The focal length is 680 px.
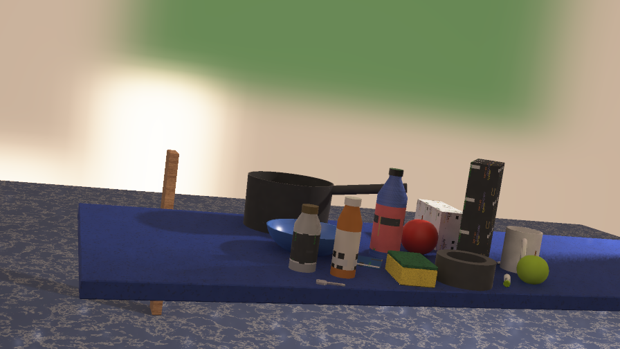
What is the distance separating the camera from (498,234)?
6.158ft

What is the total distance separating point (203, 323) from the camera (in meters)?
2.772

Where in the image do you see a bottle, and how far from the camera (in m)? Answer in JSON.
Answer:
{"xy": [389, 216], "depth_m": 1.373}

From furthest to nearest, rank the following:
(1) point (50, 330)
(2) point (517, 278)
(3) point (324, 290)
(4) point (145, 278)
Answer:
1. (1) point (50, 330)
2. (2) point (517, 278)
3. (3) point (324, 290)
4. (4) point (145, 278)

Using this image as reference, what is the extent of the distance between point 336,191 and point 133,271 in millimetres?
585

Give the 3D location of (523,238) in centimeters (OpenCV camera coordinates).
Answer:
(44.4, 13.3, 140.8)

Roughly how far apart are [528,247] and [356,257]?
16.83 inches

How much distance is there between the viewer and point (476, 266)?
123.2 cm

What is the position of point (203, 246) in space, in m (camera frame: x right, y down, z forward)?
(-0.204, 0.137, 1.295)

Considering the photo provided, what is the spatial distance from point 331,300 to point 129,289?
329 millimetres

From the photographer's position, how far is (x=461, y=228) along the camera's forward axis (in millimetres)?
1379

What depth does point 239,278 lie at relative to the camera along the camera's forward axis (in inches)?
43.91

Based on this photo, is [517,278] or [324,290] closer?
[324,290]

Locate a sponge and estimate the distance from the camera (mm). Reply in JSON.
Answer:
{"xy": [411, 269], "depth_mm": 1204}

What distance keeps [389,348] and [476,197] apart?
155.2 cm

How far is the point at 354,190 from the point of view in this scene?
60.10 inches

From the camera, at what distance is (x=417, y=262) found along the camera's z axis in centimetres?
123.1

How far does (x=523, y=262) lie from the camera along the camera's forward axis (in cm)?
133.6

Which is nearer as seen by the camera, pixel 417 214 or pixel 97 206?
pixel 97 206
